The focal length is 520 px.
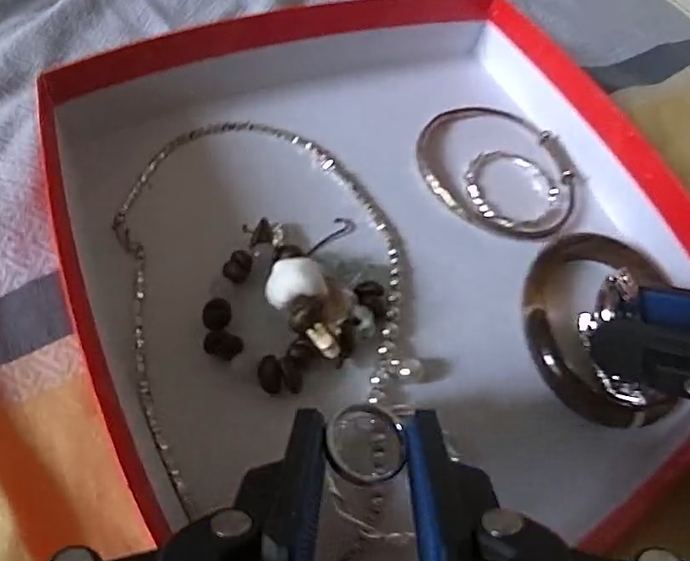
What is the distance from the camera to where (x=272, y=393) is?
0.476 feet

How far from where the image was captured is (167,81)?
0.578 feet

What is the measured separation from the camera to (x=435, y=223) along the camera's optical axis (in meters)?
0.185

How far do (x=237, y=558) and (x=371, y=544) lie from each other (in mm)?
68

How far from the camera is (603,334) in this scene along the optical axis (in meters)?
0.144

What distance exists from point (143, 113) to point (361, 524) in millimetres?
161

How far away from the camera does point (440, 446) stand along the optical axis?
0.101m

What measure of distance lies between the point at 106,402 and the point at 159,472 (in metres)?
0.032

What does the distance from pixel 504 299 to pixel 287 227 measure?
0.256ft

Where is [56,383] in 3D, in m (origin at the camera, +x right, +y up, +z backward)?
(-0.084, -0.029, -0.133)

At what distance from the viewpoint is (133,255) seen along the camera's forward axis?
0.161m

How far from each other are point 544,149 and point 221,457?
0.181 meters

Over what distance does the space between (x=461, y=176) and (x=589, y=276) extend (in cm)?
6.4

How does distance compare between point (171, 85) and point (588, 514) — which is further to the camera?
point (171, 85)

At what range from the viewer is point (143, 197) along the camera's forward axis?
17.2 centimetres

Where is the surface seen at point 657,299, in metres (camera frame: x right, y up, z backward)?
(0.107, -0.006, -0.155)

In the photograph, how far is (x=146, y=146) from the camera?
182 millimetres

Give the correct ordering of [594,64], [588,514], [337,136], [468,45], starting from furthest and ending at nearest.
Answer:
[594,64] > [468,45] > [337,136] > [588,514]

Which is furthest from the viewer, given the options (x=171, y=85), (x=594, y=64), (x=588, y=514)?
(x=594, y=64)

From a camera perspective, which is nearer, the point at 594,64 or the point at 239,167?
the point at 239,167

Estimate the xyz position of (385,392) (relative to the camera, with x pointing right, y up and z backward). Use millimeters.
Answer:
(12, -33, -150)

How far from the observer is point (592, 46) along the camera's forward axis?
0.872 ft
